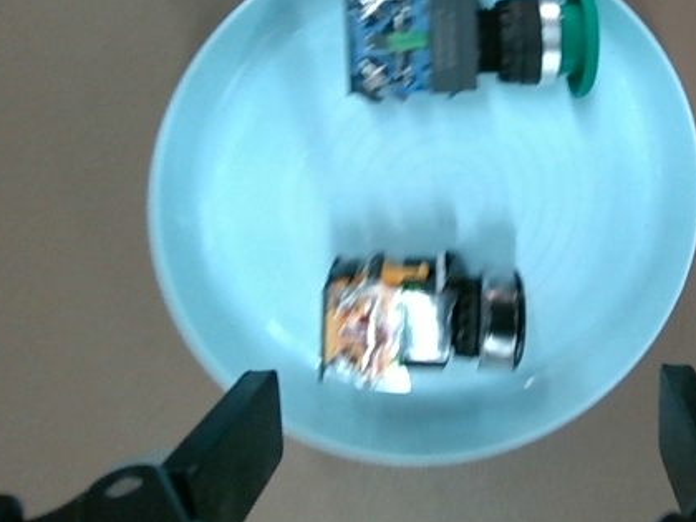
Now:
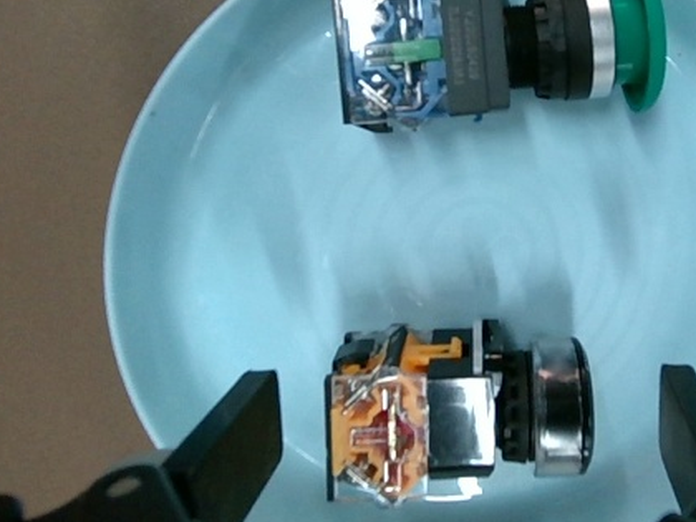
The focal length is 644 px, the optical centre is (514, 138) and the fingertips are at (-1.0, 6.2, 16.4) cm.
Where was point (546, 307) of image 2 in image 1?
[495, 243]
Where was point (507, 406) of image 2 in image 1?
[461, 316]
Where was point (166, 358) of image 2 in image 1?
[194, 269]
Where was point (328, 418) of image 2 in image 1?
[323, 319]
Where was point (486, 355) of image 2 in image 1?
[446, 277]
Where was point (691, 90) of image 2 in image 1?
[620, 82]
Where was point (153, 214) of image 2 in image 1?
[189, 153]
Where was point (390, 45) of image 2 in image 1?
[386, 36]
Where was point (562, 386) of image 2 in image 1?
[503, 305]
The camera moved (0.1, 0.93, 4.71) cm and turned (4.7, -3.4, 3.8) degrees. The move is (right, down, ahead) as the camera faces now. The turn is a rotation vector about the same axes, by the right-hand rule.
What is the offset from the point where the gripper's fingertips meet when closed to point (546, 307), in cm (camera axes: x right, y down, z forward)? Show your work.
Same point in image 1: (495, 243)
Lens distortion: small
Corrected for the turn = (495, 243) rotated by (-4.7, 3.4, -3.8) degrees = (542, 298)
Parallax in y = 298 - 307 = -9 px, too small to triangulate
Depth by eye: about 18.9 cm
Right of the camera = (x - centre x) * depth / focal length = (546 - 514) * 18.9 / 644 = 0.9 cm
Down from the camera = (y - centre y) * depth / focal length = (307 - 138) * 18.9 / 644 = 5.0 cm
Offset = (right, down, depth) - fingertips = (0.9, 5.0, 18.9) - (-1.0, 6.2, 16.4) = (1.9, -1.2, 2.5) cm
Is that point where the fingertips would close? no
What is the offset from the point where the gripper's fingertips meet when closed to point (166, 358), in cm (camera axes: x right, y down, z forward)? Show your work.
Same point in image 1: (194, 269)
Lens distortion: small
Corrected for the turn = (194, 269) rotated by (-4.7, 3.4, -3.8) degrees = (245, 340)
Parallax in x = 245 - 166 = 79 px
Pixels from centre = 245 - 514 = -269 px
Depth = (focal length * move right - pixels from centre * move ahead) / parallax = (644 * 0.1 - (-269) * 4.71) / 79 = (64.4 - (-1266.99)) / 79 = 1331.39 / 79 = 16.9 cm
Right of the camera = (x - centre x) * depth / focal length = (166 - 514) * 16.9 / 644 = -9.1 cm
Down from the camera = (y - centre y) * depth / focal length = (358 - 138) * 16.9 / 644 = 5.8 cm
Offset = (right, down, depth) - fingertips = (-9.1, 5.8, 16.9) - (-1.0, 6.2, 16.4) = (-8.1, -0.4, 0.5) cm
Is that point where the fingertips would close? no
